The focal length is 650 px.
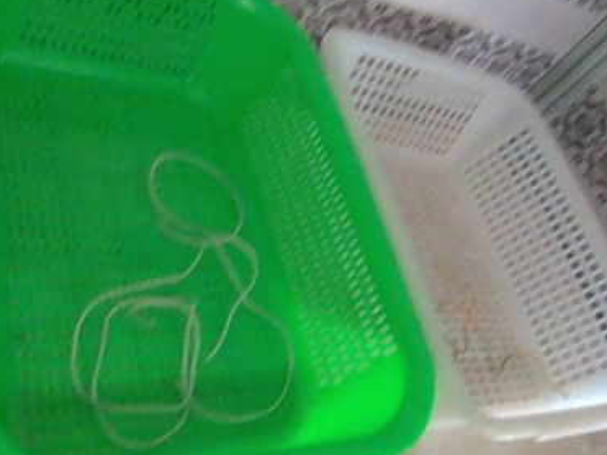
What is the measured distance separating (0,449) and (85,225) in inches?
8.10

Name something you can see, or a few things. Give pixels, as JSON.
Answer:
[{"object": "whitish cable", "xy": [162, 328]}]

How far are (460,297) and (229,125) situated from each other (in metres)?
0.26

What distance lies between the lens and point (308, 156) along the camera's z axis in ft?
1.58

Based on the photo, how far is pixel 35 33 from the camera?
46.7 centimetres

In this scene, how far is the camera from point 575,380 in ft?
1.83

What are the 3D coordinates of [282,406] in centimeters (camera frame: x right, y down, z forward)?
(-1.4, 12.0, 42.4)

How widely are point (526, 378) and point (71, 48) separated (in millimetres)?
462

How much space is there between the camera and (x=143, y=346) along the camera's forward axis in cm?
39.9

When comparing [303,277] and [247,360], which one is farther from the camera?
[303,277]

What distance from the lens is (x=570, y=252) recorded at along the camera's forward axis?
23.16 inches

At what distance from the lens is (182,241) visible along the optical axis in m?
0.46

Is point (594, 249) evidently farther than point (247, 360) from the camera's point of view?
Yes

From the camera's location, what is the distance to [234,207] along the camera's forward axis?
50.2 cm

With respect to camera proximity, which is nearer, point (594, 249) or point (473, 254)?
point (594, 249)

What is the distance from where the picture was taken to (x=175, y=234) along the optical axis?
0.46 m

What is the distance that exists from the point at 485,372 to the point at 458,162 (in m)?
0.24

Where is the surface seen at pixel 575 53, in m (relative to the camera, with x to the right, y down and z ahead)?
(0.325, -0.207, 0.775)
